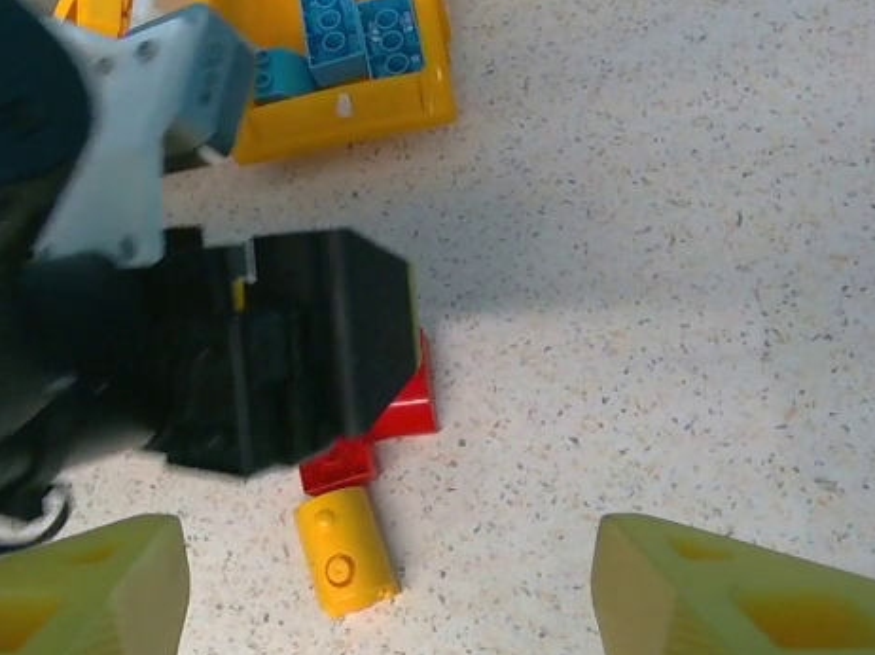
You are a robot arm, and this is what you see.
How far should I advance the hand so its fingertips are level with the yellow cylinder brick near (x=343, y=555)?
=> About 15.7 cm.
Identify whether the yellow cylinder brick near (x=343, y=555) is left or right of the gripper in the image.
=> Left.
Relative to the claw's center line in the wrist camera, how far up or down is the yellow cylinder brick near (x=343, y=555)?
=> 16.8 cm down.
